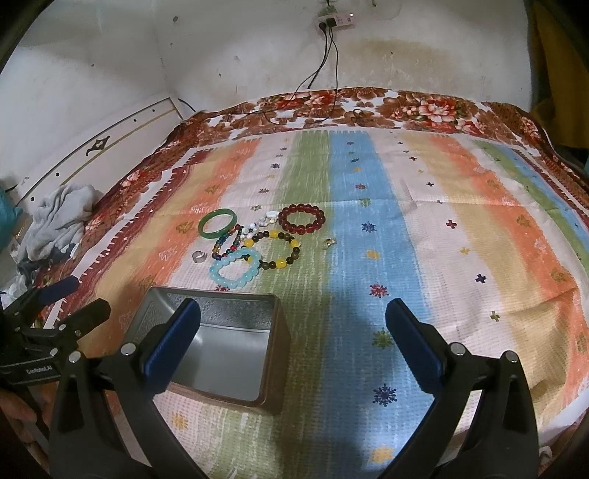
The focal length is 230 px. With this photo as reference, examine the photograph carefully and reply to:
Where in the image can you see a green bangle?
[213, 234]

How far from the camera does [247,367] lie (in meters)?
0.20

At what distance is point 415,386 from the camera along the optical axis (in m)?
0.15

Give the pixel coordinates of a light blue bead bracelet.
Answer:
[230, 282]

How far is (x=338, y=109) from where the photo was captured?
0.82 meters

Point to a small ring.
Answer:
(329, 243)

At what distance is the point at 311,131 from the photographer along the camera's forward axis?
0.68m

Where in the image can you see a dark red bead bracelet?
(300, 230)

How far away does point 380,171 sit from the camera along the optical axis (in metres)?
0.44

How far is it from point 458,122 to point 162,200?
1091mm

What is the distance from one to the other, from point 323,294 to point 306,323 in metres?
0.04

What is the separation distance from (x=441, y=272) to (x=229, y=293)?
0.819 ft

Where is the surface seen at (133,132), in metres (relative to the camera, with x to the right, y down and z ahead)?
(-0.779, -0.512, 0.802)

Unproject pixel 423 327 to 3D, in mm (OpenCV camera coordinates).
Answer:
(53, 36, 76)

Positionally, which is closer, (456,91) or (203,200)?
(203,200)

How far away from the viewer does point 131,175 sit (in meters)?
0.70

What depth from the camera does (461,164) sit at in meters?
0.43

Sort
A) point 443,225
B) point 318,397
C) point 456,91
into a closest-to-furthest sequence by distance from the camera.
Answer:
1. point 318,397
2. point 443,225
3. point 456,91

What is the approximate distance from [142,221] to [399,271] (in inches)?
21.08

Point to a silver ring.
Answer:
(198, 257)

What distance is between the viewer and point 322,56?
814mm

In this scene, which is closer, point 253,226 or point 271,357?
point 271,357
